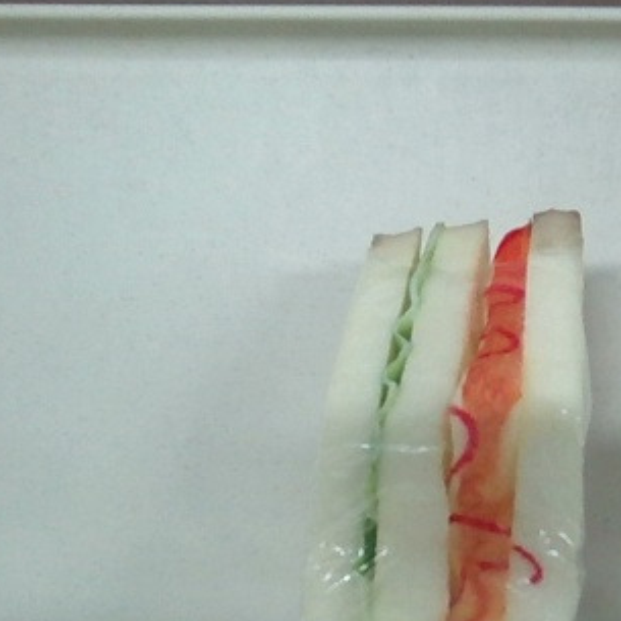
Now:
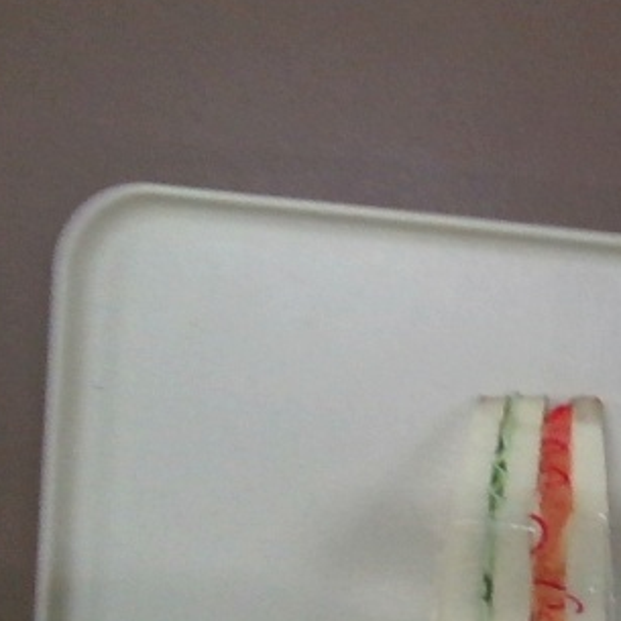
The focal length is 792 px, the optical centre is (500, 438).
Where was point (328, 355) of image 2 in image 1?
[159, 223]
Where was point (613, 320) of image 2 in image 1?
[536, 133]
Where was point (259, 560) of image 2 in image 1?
[110, 507]
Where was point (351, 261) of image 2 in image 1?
[170, 88]
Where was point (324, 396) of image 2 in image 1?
[162, 279]
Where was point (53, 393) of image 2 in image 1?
out of view
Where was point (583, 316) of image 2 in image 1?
[494, 132]
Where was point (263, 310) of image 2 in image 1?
[62, 170]
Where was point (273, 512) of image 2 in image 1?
[118, 442]
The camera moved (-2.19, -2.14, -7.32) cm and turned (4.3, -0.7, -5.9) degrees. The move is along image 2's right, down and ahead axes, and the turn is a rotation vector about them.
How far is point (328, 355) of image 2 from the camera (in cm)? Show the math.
Match in image 1: (159, 223)
Lens distortion: small
With the camera's turn undone = (159, 223) rotated by (-4.3, 0.7, 5.9) degrees = (197, 254)
Parallax in x = 197 - 328 = -131 px
Pixels from centre = 197 - 500 = -303 px
Depth = (focal length * move right - pixels from centre * move ahead) / parallax = (792 * (-2.19) - (-303) * (-7.32)) / (-131) = (-1734.48 - 2217.96) / (-131) = -3952.44 / (-131) = 30.2 cm
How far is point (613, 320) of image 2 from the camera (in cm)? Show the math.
Match in image 1: (536, 133)
Lens distortion: small
With the camera's turn undone = (536, 133) rotated by (-4.3, 0.7, 5.9) degrees = (572, 205)
Parallax in y = 205 - 320 = -115 px
Pixels from centre = 205 - 438 = -233 px
Depth = (focal length * move down - pixels from centre * move ahead) / parallax = (792 * (-2.14) - (-233) * (-7.32)) / (-115) = (-1694.88 - 1705.56) / (-115) = -3400.44 / (-115) = 29.6 cm
